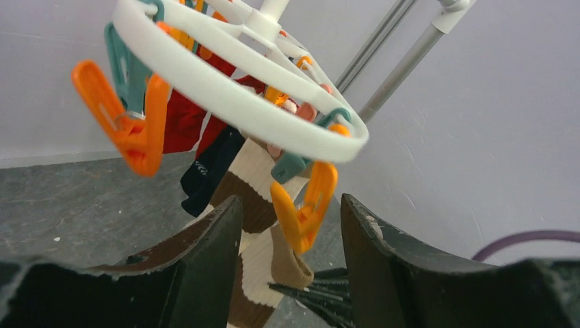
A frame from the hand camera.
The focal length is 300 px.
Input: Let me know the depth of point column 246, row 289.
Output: Around 10.1 in.
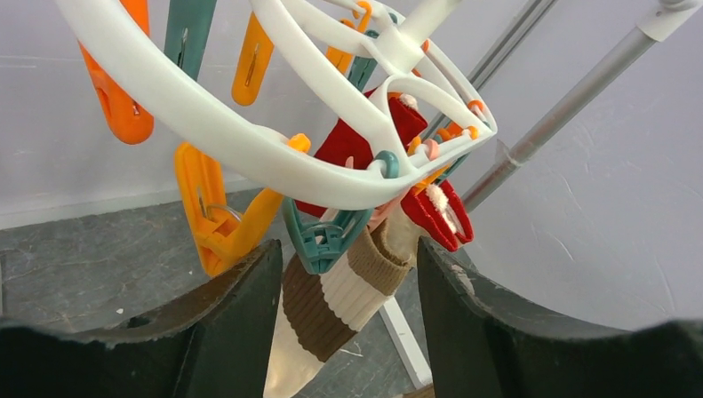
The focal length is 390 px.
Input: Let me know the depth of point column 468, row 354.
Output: Around 3.2 in.
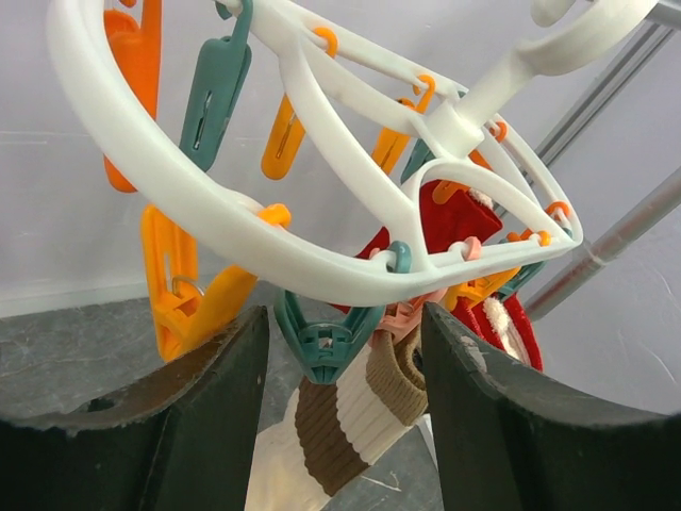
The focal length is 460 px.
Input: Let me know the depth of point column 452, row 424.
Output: Around 4.0 in.
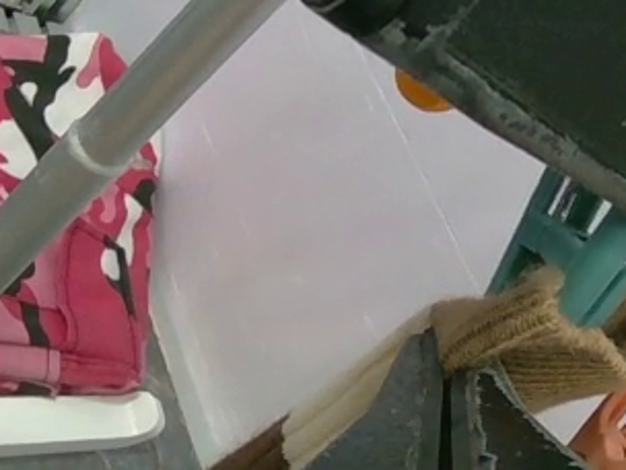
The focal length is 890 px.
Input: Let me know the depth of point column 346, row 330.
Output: Around 23.4 in.
